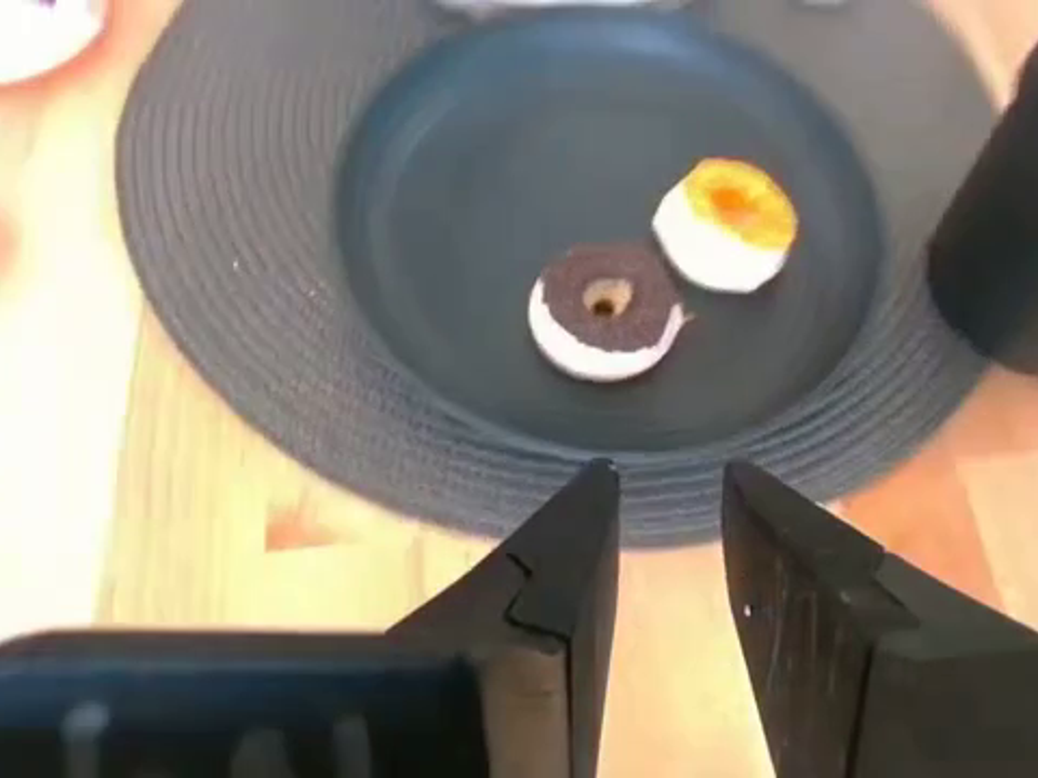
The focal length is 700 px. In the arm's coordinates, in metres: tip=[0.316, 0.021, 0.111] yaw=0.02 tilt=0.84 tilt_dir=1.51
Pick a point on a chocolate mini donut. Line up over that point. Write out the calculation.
Chocolate mini donut: at (606, 316)
Spot straight below the gripper: (609, 631)
Error right in the image: about -0.003 m
Error up in the image: about 0.100 m
Image right, in the arm's axes = (cos(yaw), sin(yaw)) = (cos(0.02), sin(0.02)) = (1.000, 0.020)
Image up, in the arm's axes = (-sin(yaw), cos(yaw)) = (-0.020, 1.000)
Move = error right * image right + error up * image up = -0.003 * (1.000, 0.020) + 0.100 * (-0.020, 1.000) = (-0.005, 0.100) m
New position = tip + move = (0.316, 0.021) + (-0.005, 0.100) = (0.311, 0.121) m
Distance to move = sqrt((-0.005)^2 + 0.100^2) = 0.100 m
Already lined up (within 0.02 m)? 0.100 >= 0.02, so no
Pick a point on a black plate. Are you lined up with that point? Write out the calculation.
Black plate: at (526, 143)
Spot straight below the gripper: (609, 631)
Error right in the image: about -0.034 m
Error up in the image: about 0.182 m
Image right, in the arm's axes = (cos(yaw), sin(yaw)) = (cos(0.02), sin(0.02)) = (1.000, 0.020)
Image up, in the arm's axes = (-sin(yaw), cos(yaw)) = (-0.020, 1.000)
Move = error right * image right + error up * image up = -0.034 * (1.000, 0.020) + 0.182 * (-0.020, 1.000) = (-0.038, 0.181) m
New position = tip + move = (0.316, 0.021) + (-0.038, 0.181) = (0.278, 0.202) m
Distance to move = sqrt((-0.038)^2 + 0.181^2) = 0.185 m
Lined up (within 0.02 m)? 0.185 >= 0.02, so no
